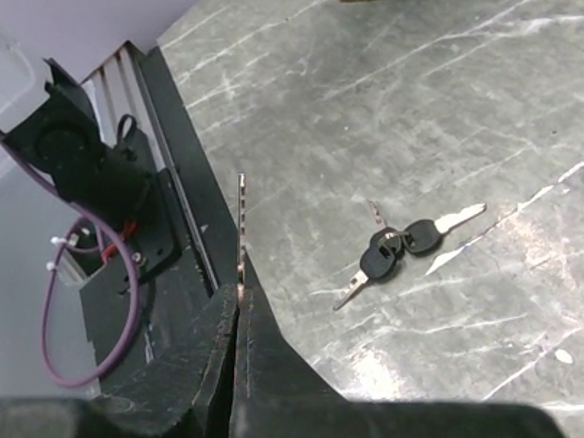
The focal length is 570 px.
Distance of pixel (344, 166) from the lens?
43.1 cm
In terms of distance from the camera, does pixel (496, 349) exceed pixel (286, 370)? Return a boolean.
True
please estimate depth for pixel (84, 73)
75.3 cm
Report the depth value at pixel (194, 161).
54.5 cm
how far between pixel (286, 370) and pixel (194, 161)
47.2 cm
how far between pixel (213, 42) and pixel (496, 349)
46.4 cm
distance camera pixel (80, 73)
75.1 cm
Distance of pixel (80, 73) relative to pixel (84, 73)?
0.6 cm
